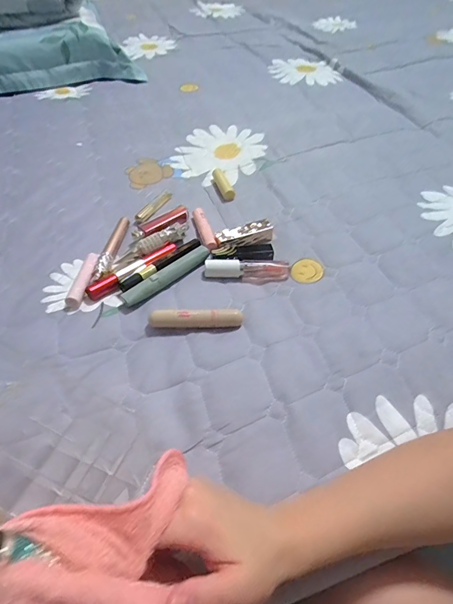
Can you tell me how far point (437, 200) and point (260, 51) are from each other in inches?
28.58

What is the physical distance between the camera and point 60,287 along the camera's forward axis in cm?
46.6

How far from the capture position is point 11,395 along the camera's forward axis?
1.242 feet

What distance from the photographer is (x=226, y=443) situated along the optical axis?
0.35 meters

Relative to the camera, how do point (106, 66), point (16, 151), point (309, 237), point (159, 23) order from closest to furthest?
point (309, 237), point (16, 151), point (106, 66), point (159, 23)

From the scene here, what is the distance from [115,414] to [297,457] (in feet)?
0.57

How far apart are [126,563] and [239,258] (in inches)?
14.09

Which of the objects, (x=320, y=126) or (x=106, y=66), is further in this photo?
(x=106, y=66)

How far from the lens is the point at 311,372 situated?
39.8cm

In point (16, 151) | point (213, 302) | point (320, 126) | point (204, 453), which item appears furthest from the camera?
point (320, 126)

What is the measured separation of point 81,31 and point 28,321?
0.74m

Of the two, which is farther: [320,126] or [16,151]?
[320,126]

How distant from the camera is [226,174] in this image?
2.138 feet

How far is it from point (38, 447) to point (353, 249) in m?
0.43

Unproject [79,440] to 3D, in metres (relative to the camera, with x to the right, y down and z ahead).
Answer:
(-0.132, 0.124, 0.347)

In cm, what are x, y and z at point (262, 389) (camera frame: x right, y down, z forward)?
(3.5, 8.7, 38.3)

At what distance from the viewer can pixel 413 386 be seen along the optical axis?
0.39m

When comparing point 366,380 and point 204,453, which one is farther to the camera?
point 366,380

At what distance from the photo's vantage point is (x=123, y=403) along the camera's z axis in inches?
14.76

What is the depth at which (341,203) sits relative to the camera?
1.970ft

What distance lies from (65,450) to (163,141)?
1.882ft

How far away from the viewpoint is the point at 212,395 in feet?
1.25

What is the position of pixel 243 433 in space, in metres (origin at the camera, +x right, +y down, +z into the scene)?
(0.015, 0.121, 0.356)
